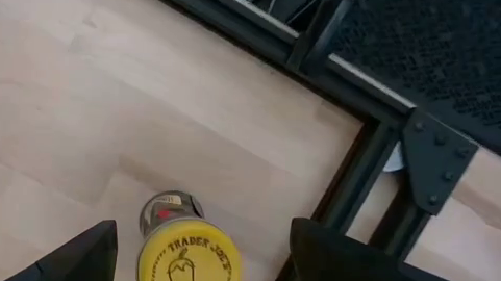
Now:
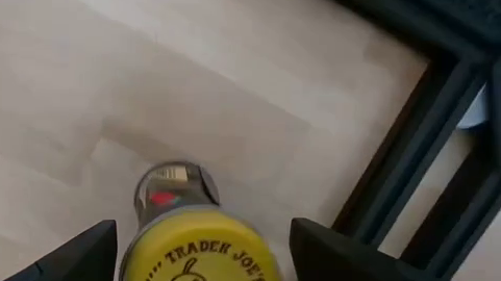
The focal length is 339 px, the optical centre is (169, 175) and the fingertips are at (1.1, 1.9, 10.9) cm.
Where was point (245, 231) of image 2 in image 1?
[218, 232]
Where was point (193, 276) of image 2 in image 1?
[185, 260]
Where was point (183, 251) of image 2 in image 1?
[179, 243]
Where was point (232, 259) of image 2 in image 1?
[210, 250]
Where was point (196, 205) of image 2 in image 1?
[187, 217]
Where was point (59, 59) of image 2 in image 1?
[88, 112]
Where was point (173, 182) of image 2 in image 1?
[171, 204]
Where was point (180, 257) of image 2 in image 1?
[177, 247]
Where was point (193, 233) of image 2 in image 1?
[185, 232]
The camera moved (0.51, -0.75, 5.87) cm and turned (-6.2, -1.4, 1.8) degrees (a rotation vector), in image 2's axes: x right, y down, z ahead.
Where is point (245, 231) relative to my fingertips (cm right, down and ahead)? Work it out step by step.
In image 1: (218, 232)
Lens distortion: small
Corrected for the turn = (218, 232) rotated by (6.2, 1.4, -1.8) degrees = (227, 193)
Disparity in y = 193 - 231 = -38 px
Pixels from centre = 193 - 175 = 18 px
Depth = (focal length * move down - pixels from centre * move ahead) / disparity = (339 * (-0.75) - 18 * 5.87) / (-38) = (-254.25 - 105.66) / (-38) = -359.91 / (-38) = 9.5 cm
Right of the camera = (x - centre x) * depth / focal length = (245 - 169) * 9.5 / 339 = 2.1 cm
Down from the camera = (y - centre y) * depth / focal length = (231 - 175) * 9.5 / 339 = 1.6 cm
Offset = (right, down, depth) - fingertips = (2.1, 1.6, 9.5) - (1.1, 1.9, 10.9) = (1.0, -0.3, -1.4) cm
Would the fingertips close on that exact spot? yes
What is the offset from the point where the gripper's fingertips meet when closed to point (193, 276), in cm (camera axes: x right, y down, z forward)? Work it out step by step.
In image 1: (185, 260)
Lens distortion: small
Corrected for the turn = (185, 260) rotated by (6.2, 1.4, -1.8) degrees = (195, 221)
Disparity in y = 221 - 276 = -55 px
Pixels from centre = 221 - 175 = 46 px
Depth = (focal length * move down - pixels from centre * move ahead) / disparity = (339 * (-0.75) - 46 * 5.87) / (-55) = (-254.25 - 270.02) / (-55) = -524.27 / (-55) = 9.5 cm
Right of the camera = (x - centre x) * depth / focal length = (193 - 169) * 9.5 / 339 = 0.7 cm
Down from the camera = (y - centre y) * depth / focal length = (276 - 175) * 9.5 / 339 = 2.8 cm
Offset = (right, down, depth) - fingertips = (0.7, 2.8, 9.5) - (1.1, 1.9, 10.9) = (-0.4, 0.9, -1.4) cm
Would the fingertips close on that exact spot? yes
